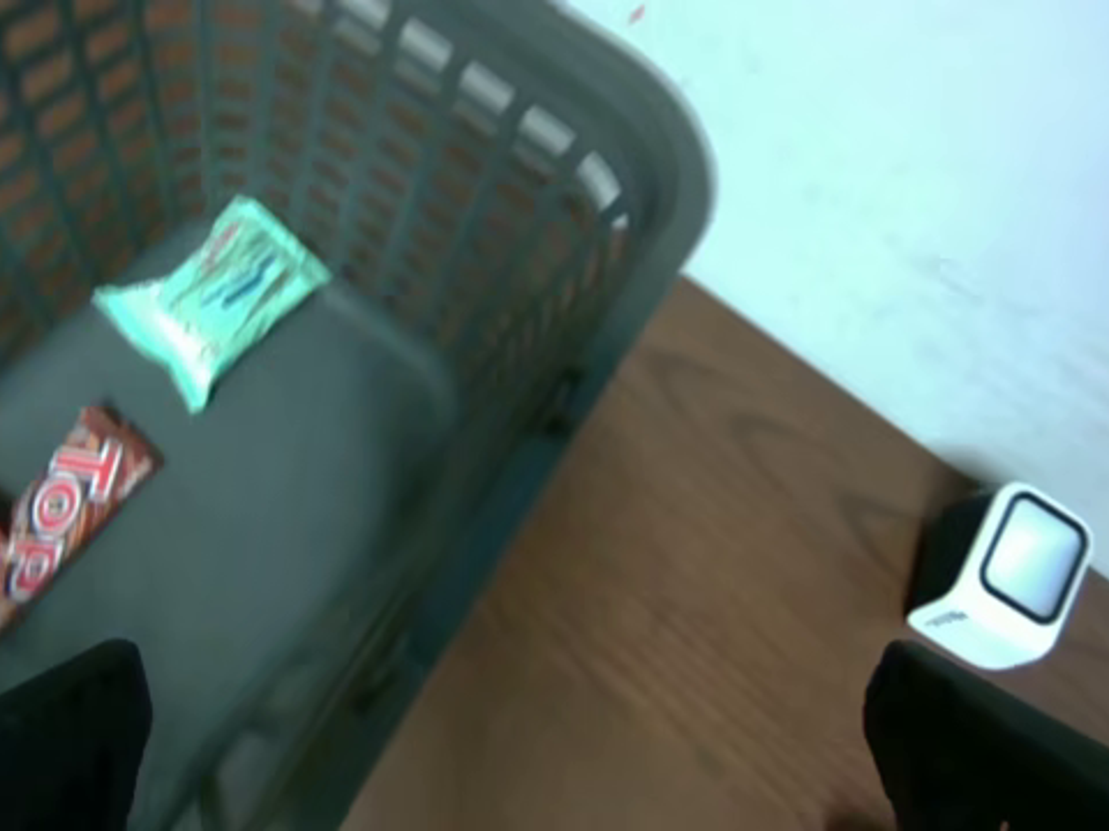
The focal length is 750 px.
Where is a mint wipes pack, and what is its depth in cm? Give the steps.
Location: (202, 312)
Opposite edges: (144, 354), (277, 221)
Size in the image = √((277 − 144)² + (354 − 221)²) = 188 px
Real size ≈ 11.9 cm
Distance from the camera = focal length × real size / size in the image = 750 × 11.9 / 188 = 47.5 cm
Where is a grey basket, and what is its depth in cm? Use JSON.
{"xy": [1, 137], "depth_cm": 30.6}
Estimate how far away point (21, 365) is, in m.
0.391
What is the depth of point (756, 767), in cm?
50.4
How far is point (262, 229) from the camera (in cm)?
47.5
